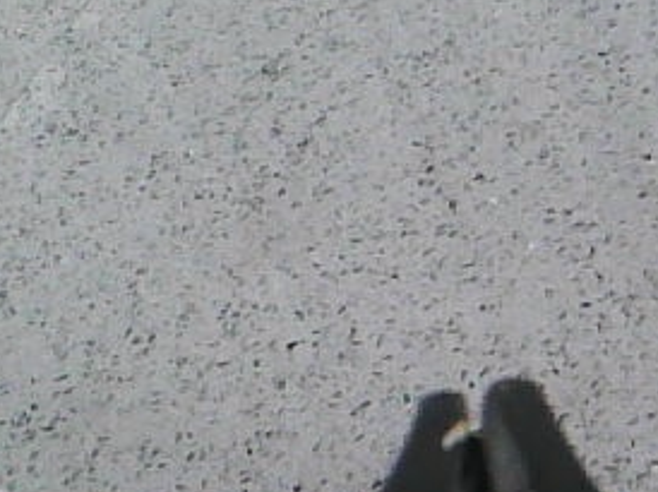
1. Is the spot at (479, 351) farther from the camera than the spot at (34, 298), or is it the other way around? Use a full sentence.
Of the spot at (479, 351) and the spot at (34, 298), the one farther from the camera is the spot at (34, 298).
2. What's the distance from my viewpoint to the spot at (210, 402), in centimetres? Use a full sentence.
The spot at (210, 402) sits 30.3 cm from the camera.
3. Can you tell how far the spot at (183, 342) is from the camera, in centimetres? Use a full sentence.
Measured from the camera, the spot at (183, 342) is 31.7 cm away.
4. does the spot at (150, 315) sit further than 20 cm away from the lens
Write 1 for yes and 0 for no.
1
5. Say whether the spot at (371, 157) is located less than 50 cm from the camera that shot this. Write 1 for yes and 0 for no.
1
